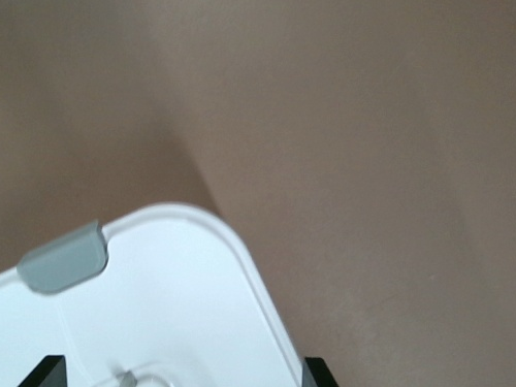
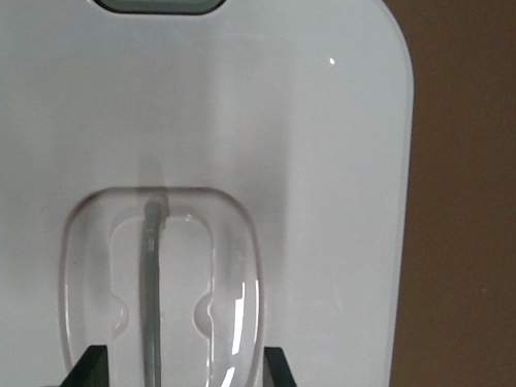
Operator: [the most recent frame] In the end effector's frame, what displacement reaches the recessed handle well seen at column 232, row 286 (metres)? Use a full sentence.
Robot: The move that takes the tool tip to the recessed handle well seen at column 232, row 286, in its own frame, is 0.021 m right, 0.032 m up and 0.029 m forward.
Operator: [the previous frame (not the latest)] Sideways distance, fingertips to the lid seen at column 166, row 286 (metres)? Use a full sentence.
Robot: The lateral move that lines the hand up with the lid seen at column 166, row 286 is 0.020 m left.
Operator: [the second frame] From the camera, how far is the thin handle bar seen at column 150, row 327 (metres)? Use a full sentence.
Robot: The distance from the camera to the thin handle bar seen at column 150, row 327 is 0.194 m.
